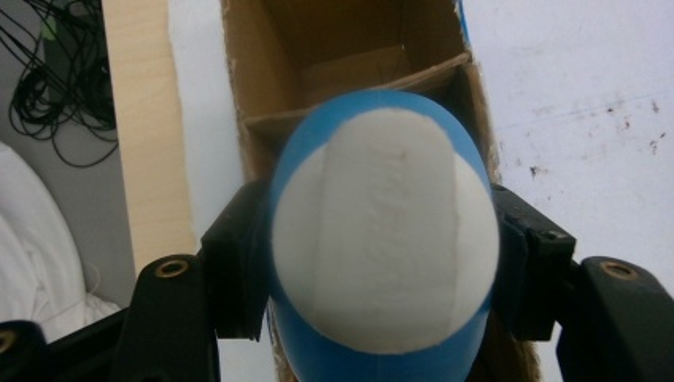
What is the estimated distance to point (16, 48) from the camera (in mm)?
1192

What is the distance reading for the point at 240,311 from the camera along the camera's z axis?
0.08 meters

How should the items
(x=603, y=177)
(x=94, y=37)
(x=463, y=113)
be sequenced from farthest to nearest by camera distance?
(x=94, y=37) > (x=603, y=177) > (x=463, y=113)

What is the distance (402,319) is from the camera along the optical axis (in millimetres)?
67

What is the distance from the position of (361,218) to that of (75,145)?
4.611ft

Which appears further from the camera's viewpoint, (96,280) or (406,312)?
(96,280)

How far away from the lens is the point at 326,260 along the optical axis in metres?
0.07

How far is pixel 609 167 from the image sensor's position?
27.0cm

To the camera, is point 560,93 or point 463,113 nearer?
point 463,113

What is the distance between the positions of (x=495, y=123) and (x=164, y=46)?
13.24 inches

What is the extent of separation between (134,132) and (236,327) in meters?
0.36

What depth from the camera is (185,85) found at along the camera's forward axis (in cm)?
34.3

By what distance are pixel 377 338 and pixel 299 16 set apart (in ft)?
0.76

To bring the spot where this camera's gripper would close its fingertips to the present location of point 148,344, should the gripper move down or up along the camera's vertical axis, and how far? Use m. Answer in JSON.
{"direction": "down", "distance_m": 0.017}

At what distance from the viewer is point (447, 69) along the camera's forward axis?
133mm

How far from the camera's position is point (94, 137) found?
1134 mm

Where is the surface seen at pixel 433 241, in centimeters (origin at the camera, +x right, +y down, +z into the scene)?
(1.9, 1.0, 6.7)

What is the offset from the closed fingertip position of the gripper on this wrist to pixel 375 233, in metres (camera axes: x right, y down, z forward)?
(-0.002, 0.001, -0.046)

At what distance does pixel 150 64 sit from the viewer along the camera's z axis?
36.4 centimetres

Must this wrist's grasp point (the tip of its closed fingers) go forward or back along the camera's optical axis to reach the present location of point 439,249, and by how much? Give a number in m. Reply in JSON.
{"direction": "back", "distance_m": 0.047}

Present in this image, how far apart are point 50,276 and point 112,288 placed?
7.31 inches

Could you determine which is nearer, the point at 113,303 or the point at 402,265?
the point at 402,265

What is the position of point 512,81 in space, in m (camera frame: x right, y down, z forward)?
(0.146, -0.091, 0.286)

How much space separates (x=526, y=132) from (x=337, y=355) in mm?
273

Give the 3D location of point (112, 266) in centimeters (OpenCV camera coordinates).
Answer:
(-72.1, 24.0, 109.6)

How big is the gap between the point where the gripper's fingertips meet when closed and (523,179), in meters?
0.22

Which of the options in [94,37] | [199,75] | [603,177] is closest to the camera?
[603,177]
